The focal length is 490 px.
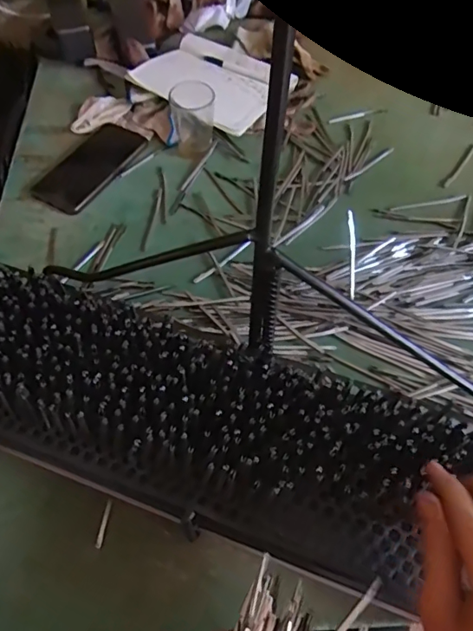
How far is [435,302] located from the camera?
54.4 cm

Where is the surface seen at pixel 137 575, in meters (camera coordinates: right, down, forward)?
(-0.080, 0.211, 0.394)

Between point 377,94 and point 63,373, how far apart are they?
648 millimetres

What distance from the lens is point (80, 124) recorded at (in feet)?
2.306

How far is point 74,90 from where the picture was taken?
75.6cm

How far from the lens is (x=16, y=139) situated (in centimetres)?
69.9

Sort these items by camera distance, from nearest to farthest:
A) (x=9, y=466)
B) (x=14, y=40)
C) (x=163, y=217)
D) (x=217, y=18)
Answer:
(x=9, y=466)
(x=163, y=217)
(x=217, y=18)
(x=14, y=40)

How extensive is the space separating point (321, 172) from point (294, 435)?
0.430 metres

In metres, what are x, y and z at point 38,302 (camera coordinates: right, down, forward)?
(-0.163, -0.011, 0.402)

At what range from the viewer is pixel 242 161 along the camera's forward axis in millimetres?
672

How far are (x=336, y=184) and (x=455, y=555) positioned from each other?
494 millimetres

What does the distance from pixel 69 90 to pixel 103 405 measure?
59.9cm

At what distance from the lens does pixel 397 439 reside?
337mm

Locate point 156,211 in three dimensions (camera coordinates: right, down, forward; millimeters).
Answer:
(-102, -133, 623)

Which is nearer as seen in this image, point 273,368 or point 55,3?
point 273,368

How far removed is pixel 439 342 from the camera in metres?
0.518

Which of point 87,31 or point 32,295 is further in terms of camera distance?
point 87,31

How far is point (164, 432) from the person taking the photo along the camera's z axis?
33.9 cm

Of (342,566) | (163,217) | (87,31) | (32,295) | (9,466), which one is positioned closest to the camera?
(342,566)

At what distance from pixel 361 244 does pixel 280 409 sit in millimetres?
302

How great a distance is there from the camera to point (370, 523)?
1.135ft

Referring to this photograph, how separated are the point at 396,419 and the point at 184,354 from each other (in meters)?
0.163

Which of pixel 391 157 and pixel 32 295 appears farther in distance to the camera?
pixel 391 157
